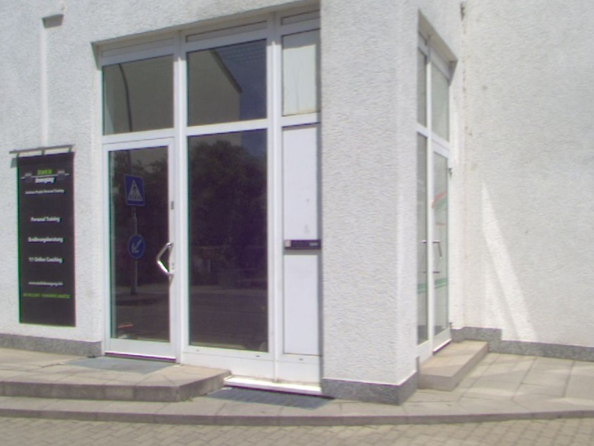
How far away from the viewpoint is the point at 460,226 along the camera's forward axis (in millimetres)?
8013

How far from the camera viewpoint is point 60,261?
739cm

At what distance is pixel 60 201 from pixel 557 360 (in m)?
5.80

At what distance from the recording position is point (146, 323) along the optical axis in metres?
9.94

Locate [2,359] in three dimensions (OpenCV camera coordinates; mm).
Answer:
(-3079, 1375, 7107)

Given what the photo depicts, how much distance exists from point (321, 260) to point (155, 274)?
991cm

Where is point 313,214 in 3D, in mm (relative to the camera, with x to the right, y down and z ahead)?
(146, -63, 6107)

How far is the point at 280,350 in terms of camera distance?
6200 millimetres

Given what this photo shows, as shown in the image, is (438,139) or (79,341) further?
(438,139)

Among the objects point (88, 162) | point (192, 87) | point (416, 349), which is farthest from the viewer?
point (88, 162)

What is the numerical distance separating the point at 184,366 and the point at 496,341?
3.76 meters

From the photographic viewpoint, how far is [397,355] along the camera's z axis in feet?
18.3

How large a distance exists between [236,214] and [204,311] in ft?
12.3

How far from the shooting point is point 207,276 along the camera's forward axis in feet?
35.4

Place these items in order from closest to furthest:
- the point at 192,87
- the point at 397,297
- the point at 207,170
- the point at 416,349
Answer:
the point at 397,297 < the point at 416,349 < the point at 192,87 < the point at 207,170

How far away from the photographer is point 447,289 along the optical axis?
8.02 meters

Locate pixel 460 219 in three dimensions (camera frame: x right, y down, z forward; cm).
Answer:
(192, -3, 803)

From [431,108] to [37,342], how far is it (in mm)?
4890

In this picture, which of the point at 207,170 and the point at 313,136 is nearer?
the point at 313,136

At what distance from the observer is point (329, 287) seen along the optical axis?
588cm

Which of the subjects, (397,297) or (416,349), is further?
(416,349)

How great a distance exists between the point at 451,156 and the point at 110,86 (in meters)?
3.90

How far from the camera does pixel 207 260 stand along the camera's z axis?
10.8 meters
